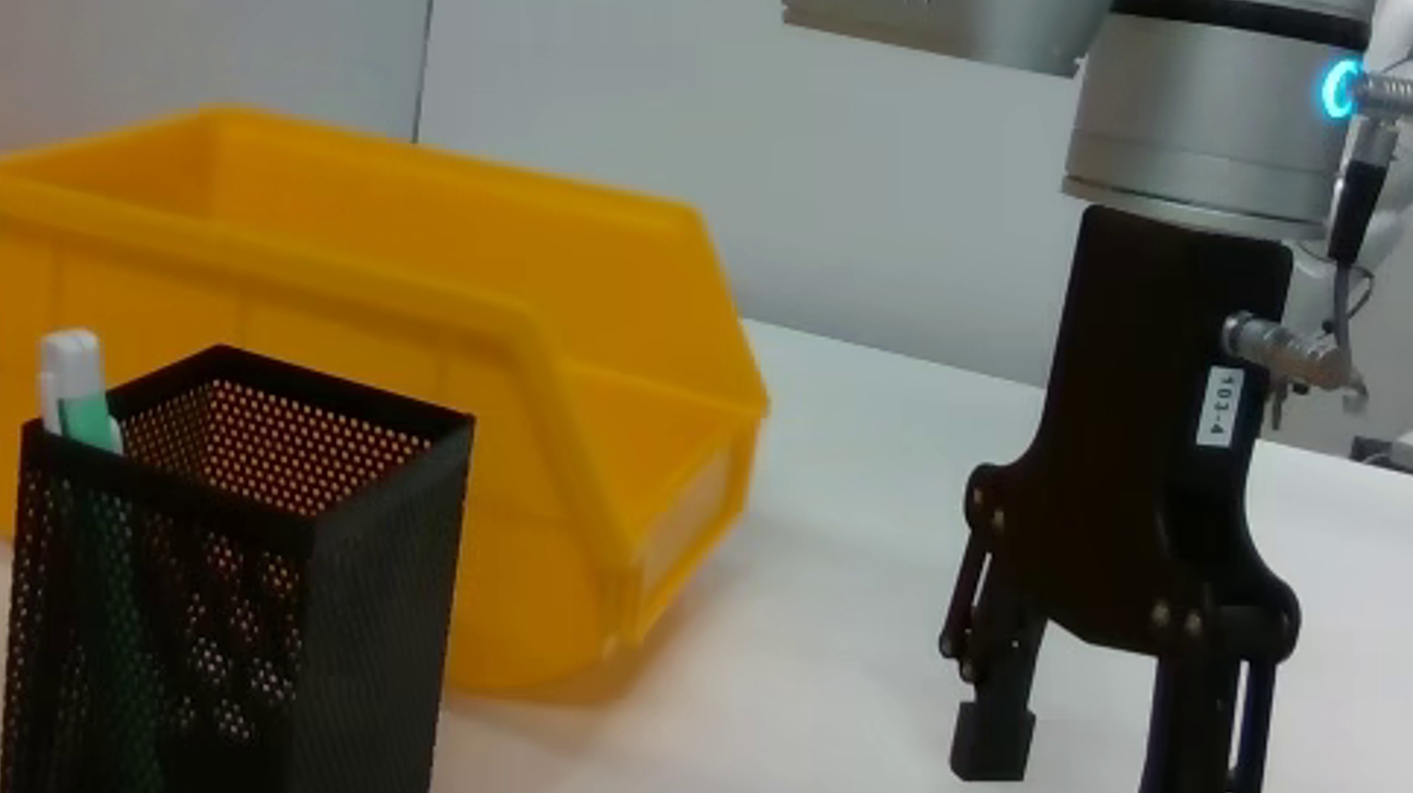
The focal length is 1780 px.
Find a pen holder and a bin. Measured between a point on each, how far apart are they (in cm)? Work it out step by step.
Pen holder: pixel (226, 656), depth ≈ 35.7 cm
Bin: pixel (372, 332), depth ≈ 47.4 cm
Gap across the image ≈ 5.8 cm
Depth gap = 47.4 - 35.7 = 11.7 cm
Distance = √(gap across the image² + depth gap²) = √(5.8² + 11.7²) = 13.1 cm
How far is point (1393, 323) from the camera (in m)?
2.558
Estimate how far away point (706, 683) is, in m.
0.525
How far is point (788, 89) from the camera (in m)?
0.888
